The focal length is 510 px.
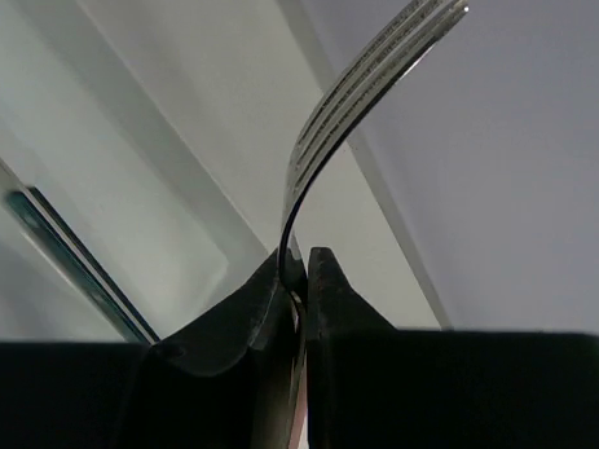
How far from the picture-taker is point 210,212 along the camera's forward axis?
0.29 m

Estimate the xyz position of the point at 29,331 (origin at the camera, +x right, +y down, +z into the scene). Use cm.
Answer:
(-11.1, 4.4, 21.4)

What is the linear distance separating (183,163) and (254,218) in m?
0.07

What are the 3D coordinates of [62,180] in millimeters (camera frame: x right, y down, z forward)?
(-101, -19, 217)

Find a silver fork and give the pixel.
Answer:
(357, 95)

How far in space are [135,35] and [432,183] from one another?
10.55 inches

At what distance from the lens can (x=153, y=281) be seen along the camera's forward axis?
26.1cm

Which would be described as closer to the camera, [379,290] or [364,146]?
[364,146]

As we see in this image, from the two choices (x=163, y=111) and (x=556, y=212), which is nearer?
(x=163, y=111)

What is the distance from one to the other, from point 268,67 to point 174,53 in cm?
7.3

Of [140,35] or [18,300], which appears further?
[140,35]

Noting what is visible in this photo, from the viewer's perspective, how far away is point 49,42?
206 millimetres

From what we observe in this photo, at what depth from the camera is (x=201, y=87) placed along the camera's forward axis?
0.27 metres

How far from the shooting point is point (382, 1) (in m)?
0.30

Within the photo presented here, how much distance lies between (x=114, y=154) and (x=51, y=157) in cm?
3.0

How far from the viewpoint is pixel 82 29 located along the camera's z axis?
0.706 ft

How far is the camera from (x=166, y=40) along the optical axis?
0.830 ft

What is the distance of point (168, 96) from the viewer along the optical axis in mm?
257
